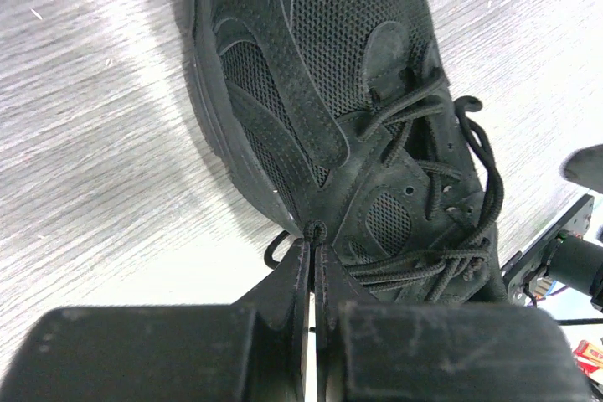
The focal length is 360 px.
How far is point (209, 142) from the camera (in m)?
0.173
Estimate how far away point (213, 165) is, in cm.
18.3
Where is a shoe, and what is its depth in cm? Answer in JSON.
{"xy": [339, 133], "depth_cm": 13.8}
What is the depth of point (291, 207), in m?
0.163
